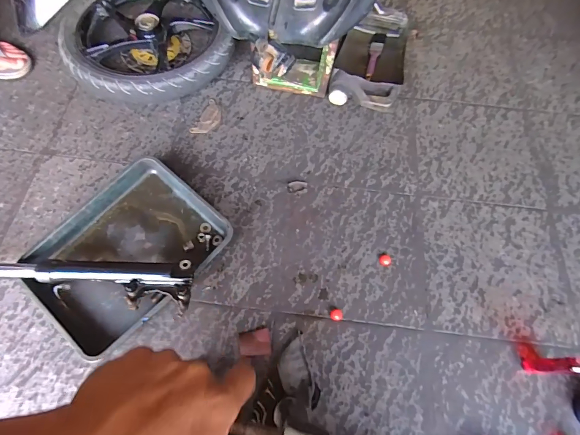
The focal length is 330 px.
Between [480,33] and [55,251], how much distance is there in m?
1.258

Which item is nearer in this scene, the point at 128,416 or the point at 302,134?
the point at 128,416

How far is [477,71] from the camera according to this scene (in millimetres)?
954

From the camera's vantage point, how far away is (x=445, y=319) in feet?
2.192

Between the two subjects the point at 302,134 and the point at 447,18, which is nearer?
the point at 302,134

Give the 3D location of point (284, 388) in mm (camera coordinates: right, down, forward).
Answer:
(-12, 307, 596)

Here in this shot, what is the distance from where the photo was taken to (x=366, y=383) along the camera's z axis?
0.616 metres

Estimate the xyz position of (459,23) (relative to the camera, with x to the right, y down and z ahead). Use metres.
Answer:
(0.506, -0.582, 1.025)

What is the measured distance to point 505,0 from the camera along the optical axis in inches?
43.03

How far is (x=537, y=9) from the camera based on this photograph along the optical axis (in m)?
1.094

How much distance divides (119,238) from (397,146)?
2.222 feet

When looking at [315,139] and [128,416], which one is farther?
[315,139]

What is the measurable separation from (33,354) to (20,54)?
0.754 m

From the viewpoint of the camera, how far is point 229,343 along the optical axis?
62.6cm

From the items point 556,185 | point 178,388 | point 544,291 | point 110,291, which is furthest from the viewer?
point 556,185

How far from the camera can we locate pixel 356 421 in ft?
1.934

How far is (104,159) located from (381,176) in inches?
25.78

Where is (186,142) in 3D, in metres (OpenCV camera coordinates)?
(-0.255, -0.183, 0.798)

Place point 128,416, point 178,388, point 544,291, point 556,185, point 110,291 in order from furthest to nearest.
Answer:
point 556,185 > point 544,291 > point 110,291 > point 178,388 > point 128,416

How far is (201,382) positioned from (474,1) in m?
1.331

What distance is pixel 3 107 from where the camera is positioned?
2.624 ft

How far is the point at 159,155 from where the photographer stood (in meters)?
0.781

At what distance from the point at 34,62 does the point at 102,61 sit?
21.9 centimetres
